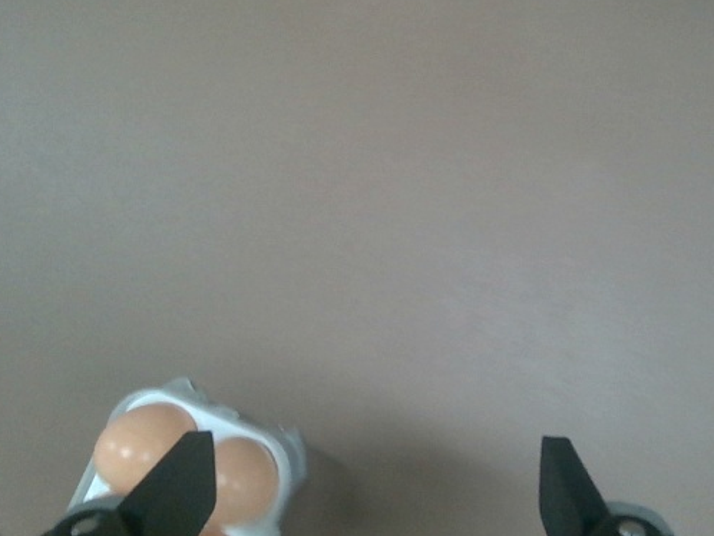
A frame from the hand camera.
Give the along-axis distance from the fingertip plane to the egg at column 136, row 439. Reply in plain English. To be level with the egg at column 136, row 439, the gripper must still advance 91 mm.
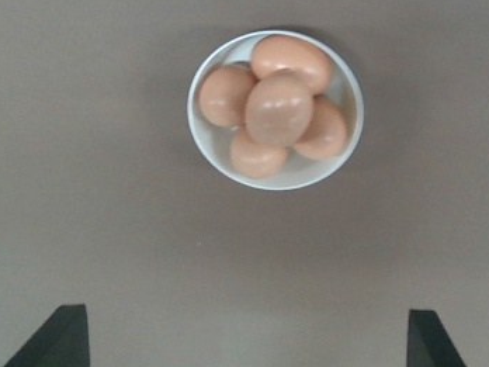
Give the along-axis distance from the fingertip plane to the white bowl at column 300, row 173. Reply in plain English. To be level with the white bowl, the gripper must still advance 244 mm.
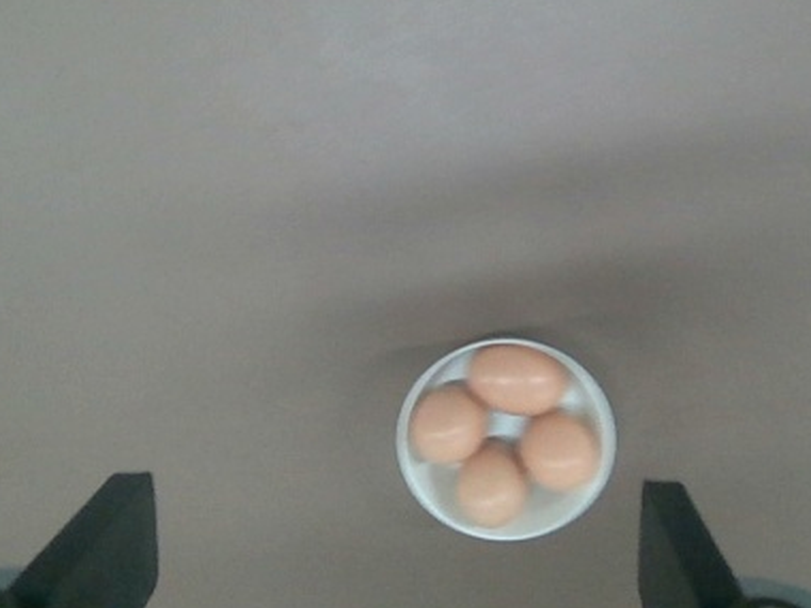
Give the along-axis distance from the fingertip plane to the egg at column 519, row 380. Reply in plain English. To be level with the egg at column 519, row 380, the gripper must still advance 292 mm.
